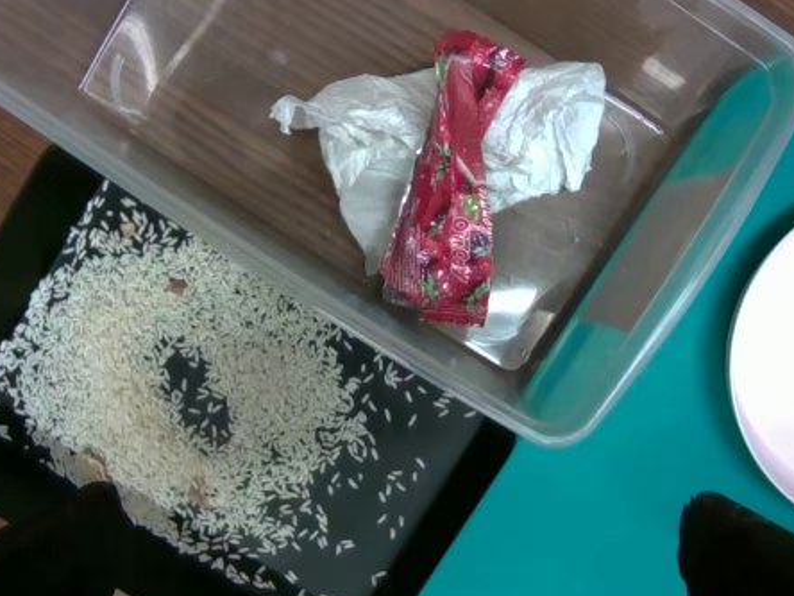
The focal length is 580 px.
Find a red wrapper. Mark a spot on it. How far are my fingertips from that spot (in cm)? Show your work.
Where the fingertips would meet: pixel (401, 516), depth ≈ 9.5 cm
Red wrapper: pixel (437, 256), depth ≈ 26.8 cm
Forward = object depth - fingertip depth = 26.8 - 9.5 = 17.3 cm
Right of the fingertips ≈ 1.5 cm
Down from the fingertips ≈ -5.8 cm
Straight-line distance = √(forward² + right² + down²) = √(17.3² + 1.5² + (-5.8)²) = 18.3 cm
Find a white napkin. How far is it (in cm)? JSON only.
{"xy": [371, 111], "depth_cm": 26.0}
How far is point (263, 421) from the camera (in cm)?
32.1
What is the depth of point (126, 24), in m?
0.309
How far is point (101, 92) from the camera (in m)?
0.310
